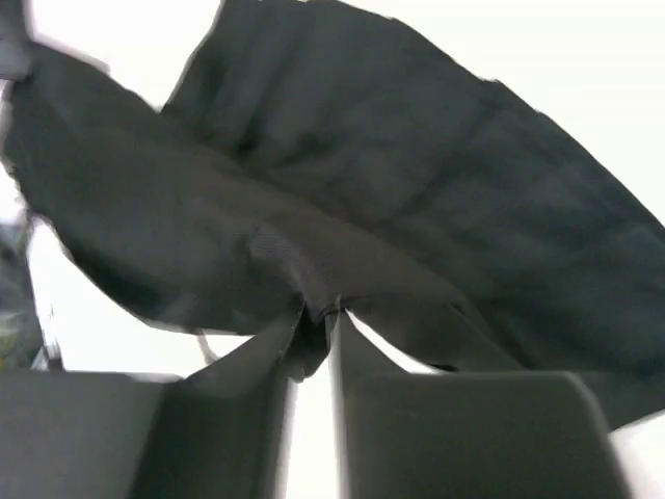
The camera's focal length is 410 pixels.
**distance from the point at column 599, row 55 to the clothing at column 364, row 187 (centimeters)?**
I get 16.1 cm.

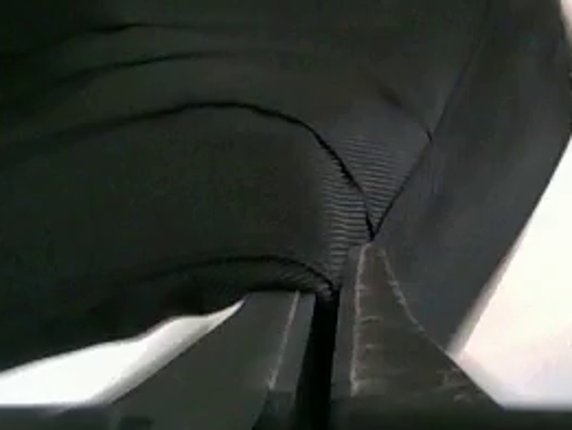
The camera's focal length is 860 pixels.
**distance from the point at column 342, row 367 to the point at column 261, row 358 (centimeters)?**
I get 0.9 cm.

